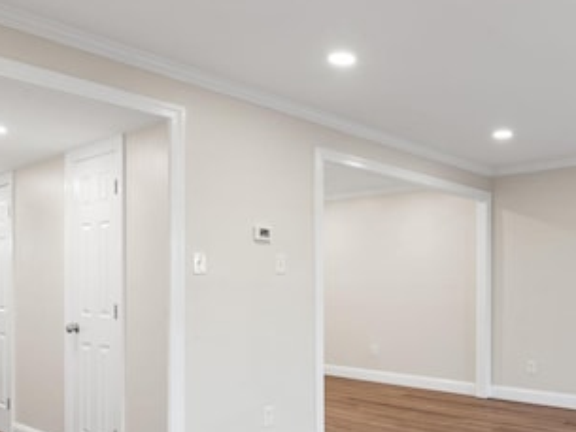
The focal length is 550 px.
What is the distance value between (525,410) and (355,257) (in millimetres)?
3089

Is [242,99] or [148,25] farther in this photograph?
[242,99]

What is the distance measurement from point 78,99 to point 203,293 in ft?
4.02

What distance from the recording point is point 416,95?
147 inches

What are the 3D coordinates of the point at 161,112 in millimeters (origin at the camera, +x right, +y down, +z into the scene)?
(-673, -570, 3466)

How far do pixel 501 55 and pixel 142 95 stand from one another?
2.00 metres

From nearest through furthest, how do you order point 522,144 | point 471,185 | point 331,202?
point 522,144 → point 471,185 → point 331,202

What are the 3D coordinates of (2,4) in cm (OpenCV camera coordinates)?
(-121, -92, 293)

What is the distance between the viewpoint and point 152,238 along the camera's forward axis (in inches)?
141

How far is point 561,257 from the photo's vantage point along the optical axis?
519cm

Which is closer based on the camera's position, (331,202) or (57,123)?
(57,123)

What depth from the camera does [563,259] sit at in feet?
17.0

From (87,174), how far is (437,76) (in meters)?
2.49

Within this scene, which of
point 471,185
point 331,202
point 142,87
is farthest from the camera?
point 331,202

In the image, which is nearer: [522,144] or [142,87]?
[142,87]

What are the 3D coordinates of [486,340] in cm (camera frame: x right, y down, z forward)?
(217, 137, 571)

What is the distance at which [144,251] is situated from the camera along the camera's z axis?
3.65 metres

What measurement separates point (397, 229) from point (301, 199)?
10.4 feet

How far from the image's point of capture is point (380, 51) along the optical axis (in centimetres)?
311

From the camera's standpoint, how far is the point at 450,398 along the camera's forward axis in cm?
575

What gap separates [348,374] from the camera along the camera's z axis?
288 inches

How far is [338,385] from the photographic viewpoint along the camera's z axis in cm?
679

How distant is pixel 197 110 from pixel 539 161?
355 centimetres
